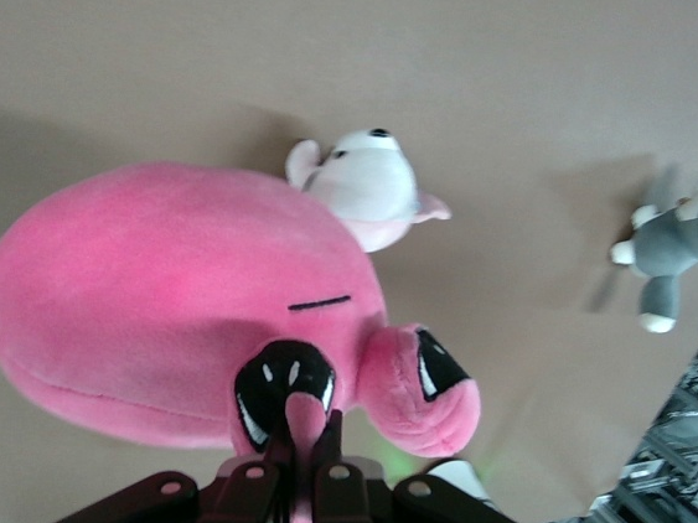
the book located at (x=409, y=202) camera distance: Book not visible
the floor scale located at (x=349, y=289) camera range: No floor scale in this image
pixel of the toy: (x=175, y=305)
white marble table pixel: Not in frame
